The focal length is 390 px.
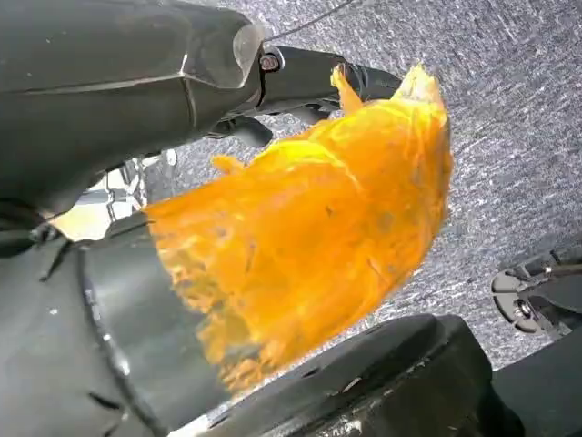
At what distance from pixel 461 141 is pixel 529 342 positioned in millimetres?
308

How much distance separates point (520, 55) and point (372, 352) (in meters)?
0.542

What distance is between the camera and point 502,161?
524mm

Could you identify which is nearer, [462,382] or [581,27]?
[462,382]

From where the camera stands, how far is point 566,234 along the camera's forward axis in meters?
0.480

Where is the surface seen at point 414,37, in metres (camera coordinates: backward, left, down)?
(-0.588, -0.191, -0.280)

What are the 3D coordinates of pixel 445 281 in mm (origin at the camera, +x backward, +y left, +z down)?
(-608, -249, 102)

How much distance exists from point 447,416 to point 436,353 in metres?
0.014

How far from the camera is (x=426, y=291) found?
0.633 meters

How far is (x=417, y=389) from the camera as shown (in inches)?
3.38

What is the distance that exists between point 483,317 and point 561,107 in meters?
0.315

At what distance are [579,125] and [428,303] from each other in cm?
34.0

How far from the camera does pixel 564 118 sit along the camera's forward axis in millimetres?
465

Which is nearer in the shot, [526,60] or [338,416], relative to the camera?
[338,416]

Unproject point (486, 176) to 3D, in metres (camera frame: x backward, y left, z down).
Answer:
(-0.541, -0.282, -0.061)

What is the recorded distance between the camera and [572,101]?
457mm

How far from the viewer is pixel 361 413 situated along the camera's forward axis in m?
0.081

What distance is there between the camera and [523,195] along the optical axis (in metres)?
0.511

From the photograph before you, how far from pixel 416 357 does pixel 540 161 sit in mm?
510

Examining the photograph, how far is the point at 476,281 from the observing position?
1.880 feet

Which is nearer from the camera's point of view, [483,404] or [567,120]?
[483,404]
